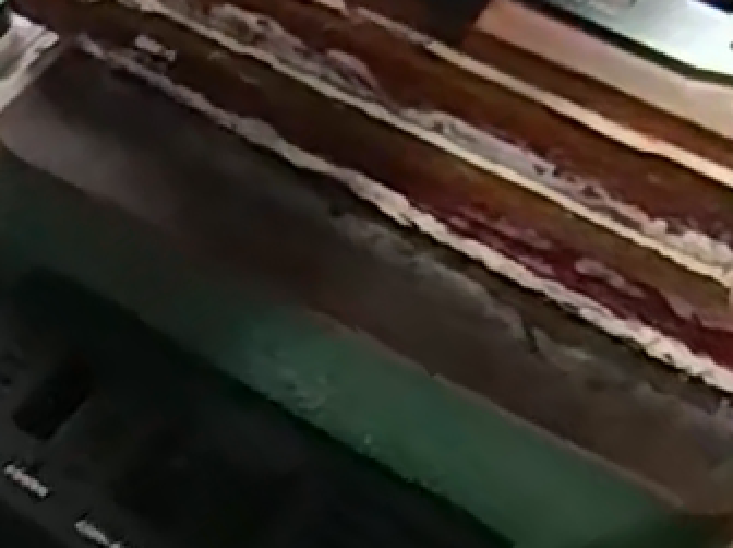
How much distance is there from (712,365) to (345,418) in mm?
84

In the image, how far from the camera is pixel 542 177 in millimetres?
314

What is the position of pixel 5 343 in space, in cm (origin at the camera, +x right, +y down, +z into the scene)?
(-9.1, 1.8, 33.3)

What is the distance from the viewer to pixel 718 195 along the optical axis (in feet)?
0.971

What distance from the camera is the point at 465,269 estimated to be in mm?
327

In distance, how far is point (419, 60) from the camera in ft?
1.014

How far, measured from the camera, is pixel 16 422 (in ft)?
1.046

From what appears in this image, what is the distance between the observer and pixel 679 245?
1.013 ft

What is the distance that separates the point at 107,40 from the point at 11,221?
5.4 cm

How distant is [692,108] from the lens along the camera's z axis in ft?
0.964

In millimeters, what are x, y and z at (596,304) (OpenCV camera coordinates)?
(51, 7, 315)

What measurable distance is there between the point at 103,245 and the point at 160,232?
20 millimetres

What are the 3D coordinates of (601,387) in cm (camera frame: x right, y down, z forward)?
(5.1, 2.5, 31.0)

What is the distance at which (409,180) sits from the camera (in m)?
0.319

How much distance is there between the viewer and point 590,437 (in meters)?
0.302

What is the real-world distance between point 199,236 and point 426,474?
0.081 metres

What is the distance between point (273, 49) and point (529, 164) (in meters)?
0.067
